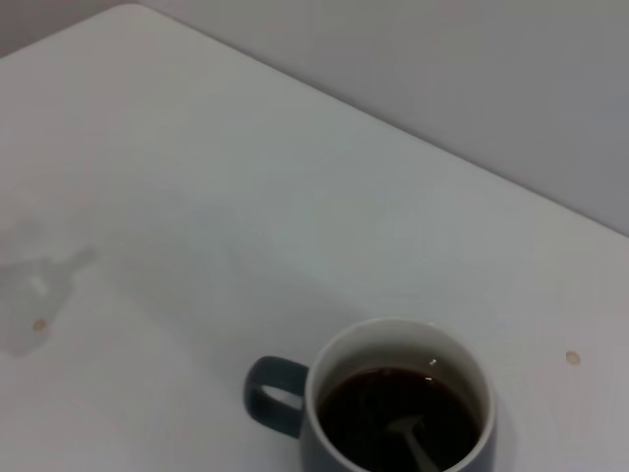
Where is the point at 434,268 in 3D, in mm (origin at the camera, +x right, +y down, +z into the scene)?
(77, 21, 404)

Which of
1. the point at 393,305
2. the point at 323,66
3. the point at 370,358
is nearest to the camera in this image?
the point at 370,358

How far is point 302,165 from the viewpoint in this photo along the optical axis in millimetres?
480

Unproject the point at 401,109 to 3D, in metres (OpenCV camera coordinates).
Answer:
(0.067, -0.106, 0.495)

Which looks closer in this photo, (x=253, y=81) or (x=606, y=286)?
(x=606, y=286)

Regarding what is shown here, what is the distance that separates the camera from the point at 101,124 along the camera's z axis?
1.726 feet

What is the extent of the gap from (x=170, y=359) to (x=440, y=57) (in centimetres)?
27.9

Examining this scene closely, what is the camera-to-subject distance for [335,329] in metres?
0.374

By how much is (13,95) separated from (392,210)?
37.8cm

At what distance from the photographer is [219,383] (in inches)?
13.86

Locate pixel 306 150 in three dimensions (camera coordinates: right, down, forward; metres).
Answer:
(-0.012, -0.072, 0.493)

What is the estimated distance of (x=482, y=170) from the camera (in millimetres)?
468

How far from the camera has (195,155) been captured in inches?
19.41

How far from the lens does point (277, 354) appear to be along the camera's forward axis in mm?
364

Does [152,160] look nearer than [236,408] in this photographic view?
No

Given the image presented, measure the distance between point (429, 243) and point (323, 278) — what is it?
0.264 ft

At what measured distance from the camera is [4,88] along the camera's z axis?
570 millimetres

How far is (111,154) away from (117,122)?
4.4 cm

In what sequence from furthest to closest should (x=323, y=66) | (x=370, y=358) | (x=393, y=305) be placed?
(x=323, y=66) > (x=393, y=305) > (x=370, y=358)

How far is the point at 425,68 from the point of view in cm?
44.7

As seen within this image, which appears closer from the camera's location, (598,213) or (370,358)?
(370,358)

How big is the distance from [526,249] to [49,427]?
319mm

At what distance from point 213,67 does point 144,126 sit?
4.08 inches
